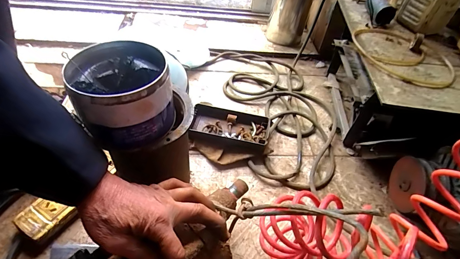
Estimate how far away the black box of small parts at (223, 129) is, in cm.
62.6
